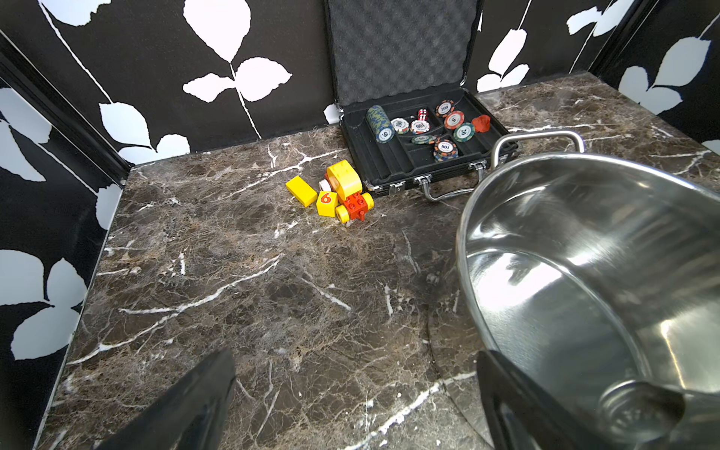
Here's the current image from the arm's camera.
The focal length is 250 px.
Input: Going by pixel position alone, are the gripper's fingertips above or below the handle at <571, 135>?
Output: below
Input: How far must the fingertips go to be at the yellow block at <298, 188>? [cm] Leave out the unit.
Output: 38.1
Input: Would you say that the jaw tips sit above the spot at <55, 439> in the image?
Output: yes
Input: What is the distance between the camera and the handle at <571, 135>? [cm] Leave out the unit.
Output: 26.7
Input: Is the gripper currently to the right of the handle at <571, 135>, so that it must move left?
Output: no
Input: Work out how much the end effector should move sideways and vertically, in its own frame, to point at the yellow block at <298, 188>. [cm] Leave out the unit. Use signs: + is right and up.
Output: (-9.8, -7.1)
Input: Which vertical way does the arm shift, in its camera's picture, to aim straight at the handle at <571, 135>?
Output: up
